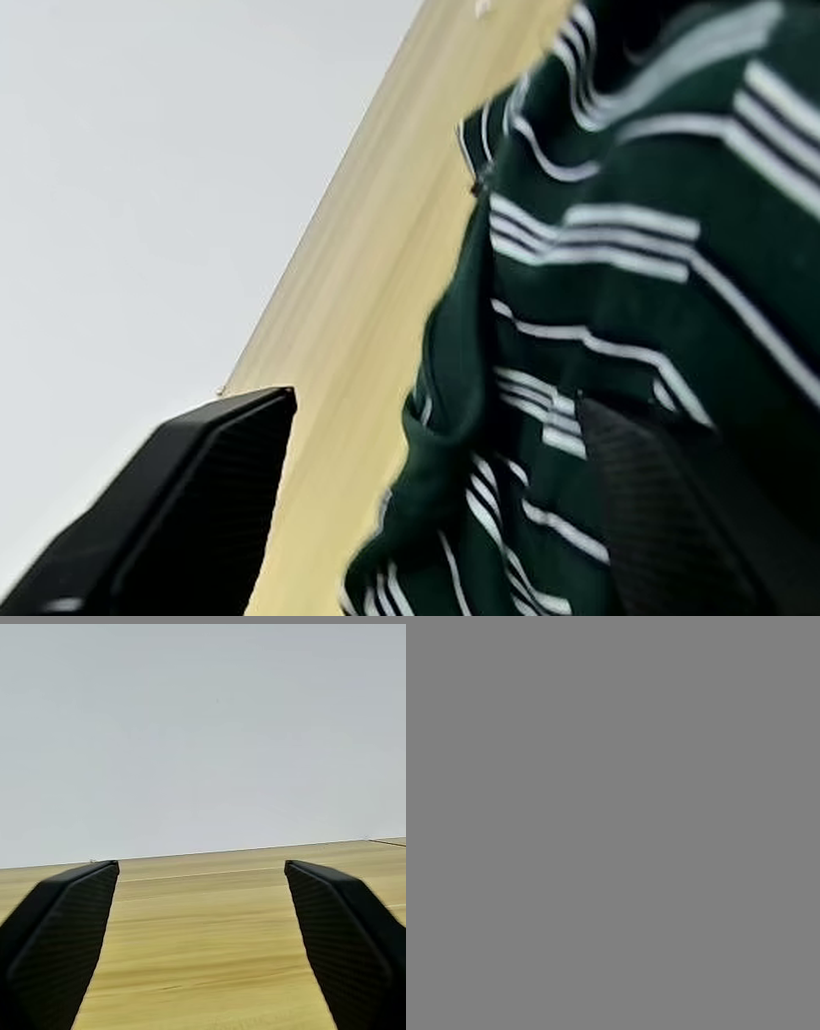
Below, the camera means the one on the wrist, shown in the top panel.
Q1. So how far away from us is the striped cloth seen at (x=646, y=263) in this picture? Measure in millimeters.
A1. It's about 98mm away.

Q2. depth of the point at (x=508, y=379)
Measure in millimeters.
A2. Roughly 137mm.

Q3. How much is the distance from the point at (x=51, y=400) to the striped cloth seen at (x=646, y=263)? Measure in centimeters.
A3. Approximately 76.3cm.

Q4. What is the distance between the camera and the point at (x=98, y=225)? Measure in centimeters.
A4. Estimated at 65.2cm.

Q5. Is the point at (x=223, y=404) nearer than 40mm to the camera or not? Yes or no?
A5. no

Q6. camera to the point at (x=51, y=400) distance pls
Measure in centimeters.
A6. 63.2cm.

